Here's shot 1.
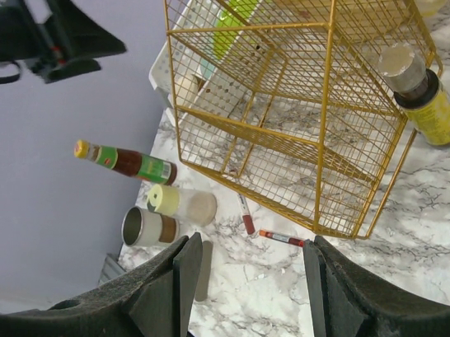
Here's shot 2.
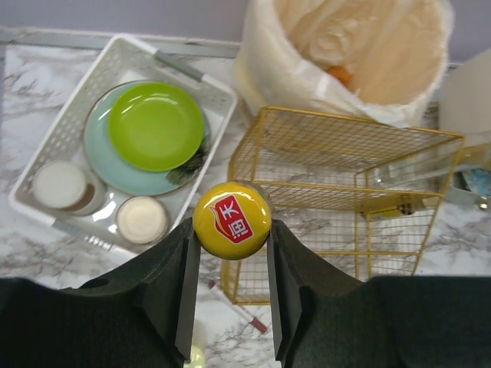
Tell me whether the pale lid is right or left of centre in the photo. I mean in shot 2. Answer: left
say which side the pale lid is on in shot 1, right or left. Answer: right
